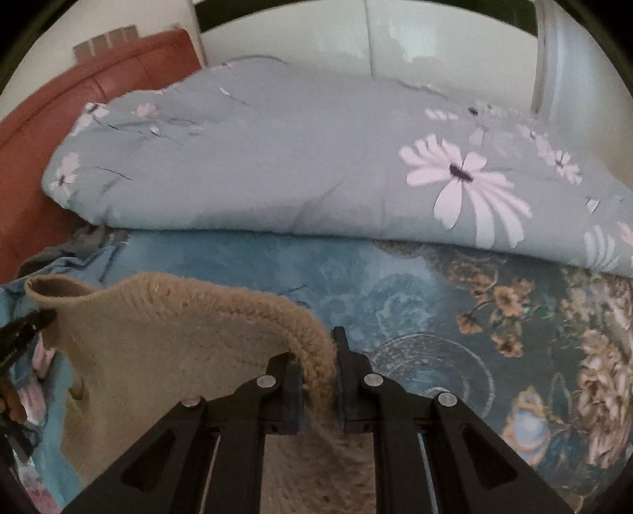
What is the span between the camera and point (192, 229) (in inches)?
13.72

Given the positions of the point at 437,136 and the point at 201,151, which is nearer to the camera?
the point at 437,136

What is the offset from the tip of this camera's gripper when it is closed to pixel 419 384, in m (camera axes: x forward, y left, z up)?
(0.054, -0.095, -0.069)

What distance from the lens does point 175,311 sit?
0.14 metres

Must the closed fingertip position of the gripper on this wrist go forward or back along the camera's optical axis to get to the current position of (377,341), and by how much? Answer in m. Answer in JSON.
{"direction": "forward", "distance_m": 0.087}

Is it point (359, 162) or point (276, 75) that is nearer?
point (359, 162)

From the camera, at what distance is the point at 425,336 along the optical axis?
0.21 m

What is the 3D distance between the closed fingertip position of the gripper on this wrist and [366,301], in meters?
0.13

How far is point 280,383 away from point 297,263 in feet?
0.70

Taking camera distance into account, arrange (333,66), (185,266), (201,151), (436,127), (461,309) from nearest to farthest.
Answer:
(461,309) → (185,266) → (436,127) → (201,151) → (333,66)

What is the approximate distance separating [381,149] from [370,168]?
0.206 feet

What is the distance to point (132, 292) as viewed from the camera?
0.14 m

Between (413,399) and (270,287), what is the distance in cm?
22.2

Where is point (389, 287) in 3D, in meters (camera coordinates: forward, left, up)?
(0.248, -0.081, -0.021)

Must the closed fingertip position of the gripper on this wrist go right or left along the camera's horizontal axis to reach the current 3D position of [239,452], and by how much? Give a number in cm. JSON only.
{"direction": "left", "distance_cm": 2.0}

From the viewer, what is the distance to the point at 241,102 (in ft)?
2.06

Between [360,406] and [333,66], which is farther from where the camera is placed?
[333,66]

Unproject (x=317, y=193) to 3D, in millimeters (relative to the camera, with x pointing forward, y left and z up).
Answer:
(283, -5, 90)

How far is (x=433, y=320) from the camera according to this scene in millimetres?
218

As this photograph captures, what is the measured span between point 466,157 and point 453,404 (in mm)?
383

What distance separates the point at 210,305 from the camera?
13.9 centimetres

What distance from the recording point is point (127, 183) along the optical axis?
40.6 centimetres

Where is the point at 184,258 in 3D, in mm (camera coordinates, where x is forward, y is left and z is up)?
(330, 196, 14)

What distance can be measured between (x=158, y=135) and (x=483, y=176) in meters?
0.74

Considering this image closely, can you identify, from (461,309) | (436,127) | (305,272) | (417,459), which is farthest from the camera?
(436,127)

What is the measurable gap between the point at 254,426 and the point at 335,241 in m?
0.26

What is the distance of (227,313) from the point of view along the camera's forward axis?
0.443 feet
